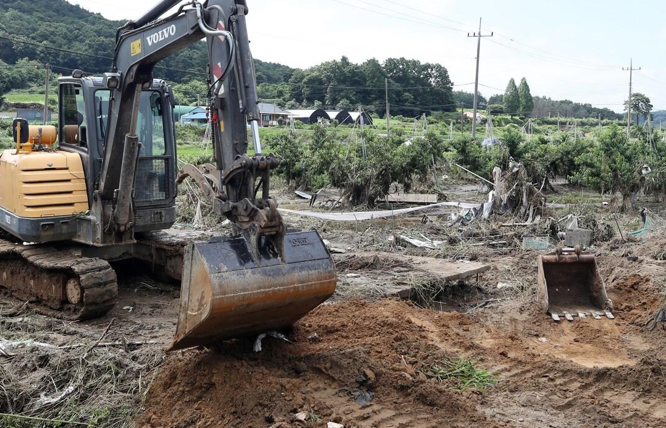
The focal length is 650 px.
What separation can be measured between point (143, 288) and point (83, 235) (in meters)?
1.25

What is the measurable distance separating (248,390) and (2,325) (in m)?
3.69

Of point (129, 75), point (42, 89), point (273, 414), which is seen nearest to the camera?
point (273, 414)

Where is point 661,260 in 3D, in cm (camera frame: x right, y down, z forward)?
(506, 71, 1020)

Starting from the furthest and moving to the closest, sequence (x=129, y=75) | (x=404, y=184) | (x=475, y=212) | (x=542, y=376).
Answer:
(x=404, y=184) → (x=475, y=212) → (x=129, y=75) → (x=542, y=376)

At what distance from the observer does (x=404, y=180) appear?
766 inches

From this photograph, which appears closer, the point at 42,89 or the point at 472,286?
the point at 472,286

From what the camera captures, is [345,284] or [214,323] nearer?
[214,323]

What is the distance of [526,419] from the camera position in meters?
4.93

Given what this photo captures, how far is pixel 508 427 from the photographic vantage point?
4712mm

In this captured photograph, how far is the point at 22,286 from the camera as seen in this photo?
8.08 meters

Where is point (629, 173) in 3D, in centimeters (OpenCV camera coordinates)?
(831, -115, 1852)

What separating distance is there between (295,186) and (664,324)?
17.0m

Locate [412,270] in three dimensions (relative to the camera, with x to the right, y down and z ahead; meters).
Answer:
(1.16, 0.82, 9.56)

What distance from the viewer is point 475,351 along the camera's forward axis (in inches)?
248

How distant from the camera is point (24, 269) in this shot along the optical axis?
8032 millimetres

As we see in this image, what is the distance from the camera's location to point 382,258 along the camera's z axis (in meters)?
10.2

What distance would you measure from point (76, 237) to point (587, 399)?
600 centimetres

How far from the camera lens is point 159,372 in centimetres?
545

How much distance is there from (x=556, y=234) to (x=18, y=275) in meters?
9.84

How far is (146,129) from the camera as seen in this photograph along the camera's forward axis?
7.95m

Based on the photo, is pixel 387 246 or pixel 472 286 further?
pixel 387 246

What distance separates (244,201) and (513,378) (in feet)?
9.15
